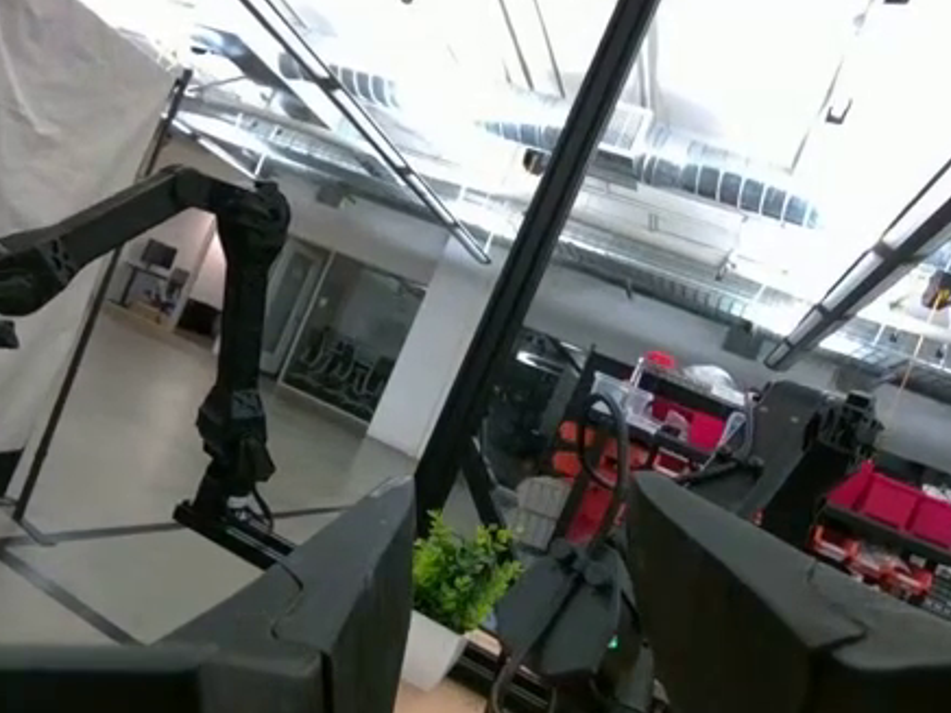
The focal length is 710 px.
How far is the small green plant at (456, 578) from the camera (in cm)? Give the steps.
True size: about 10.2 cm
Opposite edges: (436, 619), (483, 526)
Size in pixels = sqrt((483 - 436)^2 + (619 - 526)^2) = 104 px
Distance from the camera = focal length * true size / size in pixels = 710 * 10.2 / 104 = 69.6 cm
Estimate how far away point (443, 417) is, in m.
0.76
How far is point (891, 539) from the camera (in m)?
1.99
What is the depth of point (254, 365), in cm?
81.6
